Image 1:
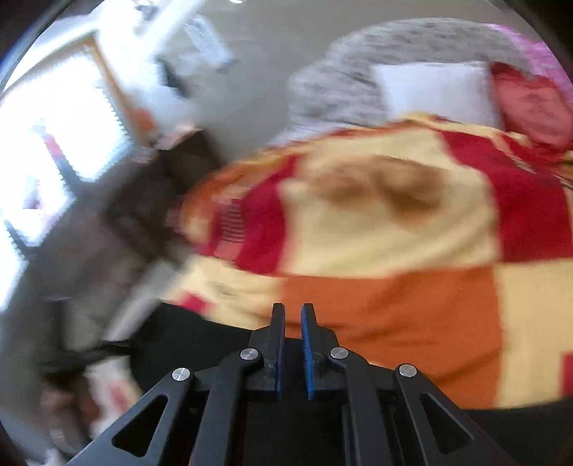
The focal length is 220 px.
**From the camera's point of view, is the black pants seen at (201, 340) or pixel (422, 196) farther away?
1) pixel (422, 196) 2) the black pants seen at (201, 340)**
2)

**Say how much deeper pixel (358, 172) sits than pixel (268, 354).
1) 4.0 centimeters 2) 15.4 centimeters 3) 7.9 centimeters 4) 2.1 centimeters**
2)

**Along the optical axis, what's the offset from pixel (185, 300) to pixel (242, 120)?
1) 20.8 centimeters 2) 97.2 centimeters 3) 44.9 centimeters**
2)

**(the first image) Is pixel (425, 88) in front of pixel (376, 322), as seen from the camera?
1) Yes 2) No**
2)

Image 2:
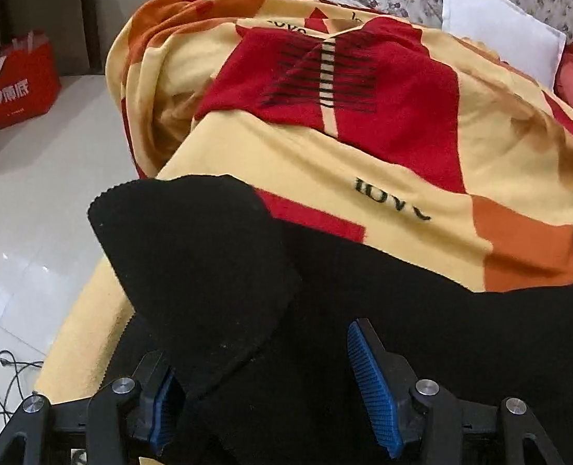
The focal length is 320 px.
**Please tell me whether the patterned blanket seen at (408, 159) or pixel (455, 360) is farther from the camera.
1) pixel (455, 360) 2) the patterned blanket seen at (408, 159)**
2)

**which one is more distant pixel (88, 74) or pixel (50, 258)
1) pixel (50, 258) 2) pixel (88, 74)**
2)

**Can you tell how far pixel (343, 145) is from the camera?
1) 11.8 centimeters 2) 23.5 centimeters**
2)

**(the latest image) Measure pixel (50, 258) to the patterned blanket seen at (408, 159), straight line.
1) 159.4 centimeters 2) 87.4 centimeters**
2)

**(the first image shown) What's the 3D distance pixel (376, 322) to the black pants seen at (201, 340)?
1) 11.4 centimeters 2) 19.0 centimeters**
2)

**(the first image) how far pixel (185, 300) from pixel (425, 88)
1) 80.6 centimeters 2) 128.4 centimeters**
1)

